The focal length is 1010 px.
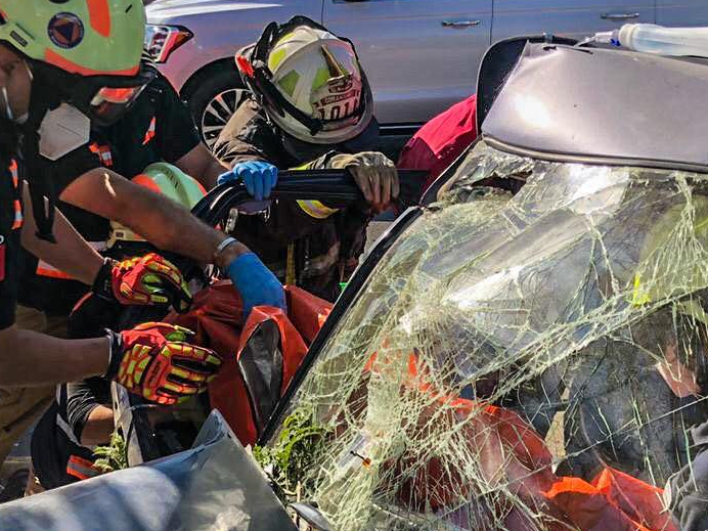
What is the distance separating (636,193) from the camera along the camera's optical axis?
5.73 feet

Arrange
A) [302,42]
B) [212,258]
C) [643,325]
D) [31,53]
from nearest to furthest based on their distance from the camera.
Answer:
[643,325]
[31,53]
[212,258]
[302,42]

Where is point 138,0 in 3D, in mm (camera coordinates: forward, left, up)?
(2158, 464, 571)

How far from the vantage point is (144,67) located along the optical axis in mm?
2366

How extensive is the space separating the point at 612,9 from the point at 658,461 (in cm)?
737

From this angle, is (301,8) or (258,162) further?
(301,8)

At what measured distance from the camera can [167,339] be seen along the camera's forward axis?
2.20m

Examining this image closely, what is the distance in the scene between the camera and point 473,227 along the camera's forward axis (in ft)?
6.58

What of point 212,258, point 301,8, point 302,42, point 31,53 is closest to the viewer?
point 31,53

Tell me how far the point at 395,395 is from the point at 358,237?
1762 millimetres

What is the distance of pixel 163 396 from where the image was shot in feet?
6.89

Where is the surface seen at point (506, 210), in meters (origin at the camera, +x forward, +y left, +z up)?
(1.97, -0.29, 0.10)

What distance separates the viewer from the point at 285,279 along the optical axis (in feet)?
11.0

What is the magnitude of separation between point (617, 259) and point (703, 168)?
0.19 meters

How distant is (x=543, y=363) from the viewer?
5.57ft

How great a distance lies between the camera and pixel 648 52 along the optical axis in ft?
6.62

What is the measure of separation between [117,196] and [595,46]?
4.53 feet

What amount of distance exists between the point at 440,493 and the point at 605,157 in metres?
0.64

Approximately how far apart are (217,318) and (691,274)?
1280mm

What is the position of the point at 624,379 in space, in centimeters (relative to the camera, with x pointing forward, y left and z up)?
(164, -42, -18)

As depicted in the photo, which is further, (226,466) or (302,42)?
(302,42)

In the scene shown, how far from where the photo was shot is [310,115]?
345 centimetres

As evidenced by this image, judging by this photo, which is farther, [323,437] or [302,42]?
[302,42]
